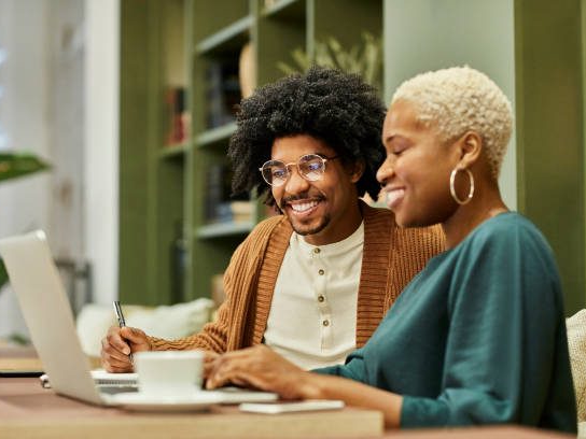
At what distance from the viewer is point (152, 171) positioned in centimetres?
501

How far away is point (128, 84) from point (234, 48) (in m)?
0.90

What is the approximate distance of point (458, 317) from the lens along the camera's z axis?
1.14 m

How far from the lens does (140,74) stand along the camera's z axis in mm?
5041

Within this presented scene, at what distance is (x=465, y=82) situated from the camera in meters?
1.27

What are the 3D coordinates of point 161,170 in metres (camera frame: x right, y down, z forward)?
(-0.75, -0.28, 5.01)

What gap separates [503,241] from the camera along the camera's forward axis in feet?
3.73

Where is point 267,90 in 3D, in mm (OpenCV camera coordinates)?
(-60, -303, 2067)

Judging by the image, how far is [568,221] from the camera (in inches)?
86.7

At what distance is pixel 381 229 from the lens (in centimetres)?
196

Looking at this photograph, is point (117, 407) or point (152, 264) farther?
point (152, 264)

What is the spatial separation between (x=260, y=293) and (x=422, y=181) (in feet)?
2.73

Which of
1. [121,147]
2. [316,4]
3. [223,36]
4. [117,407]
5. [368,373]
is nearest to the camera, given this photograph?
[117,407]

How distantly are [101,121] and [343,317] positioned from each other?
3.71 m

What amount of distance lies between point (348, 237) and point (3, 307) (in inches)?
192

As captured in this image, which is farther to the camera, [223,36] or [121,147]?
[121,147]

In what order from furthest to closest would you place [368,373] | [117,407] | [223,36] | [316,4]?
1. [223,36]
2. [316,4]
3. [368,373]
4. [117,407]

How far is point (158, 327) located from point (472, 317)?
2293mm

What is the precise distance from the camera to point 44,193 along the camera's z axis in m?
6.44

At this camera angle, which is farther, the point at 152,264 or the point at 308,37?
the point at 152,264

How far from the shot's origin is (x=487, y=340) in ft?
3.59

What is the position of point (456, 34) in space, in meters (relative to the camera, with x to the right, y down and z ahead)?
(0.44, -0.50, 2.38)

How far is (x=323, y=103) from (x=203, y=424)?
1.19m
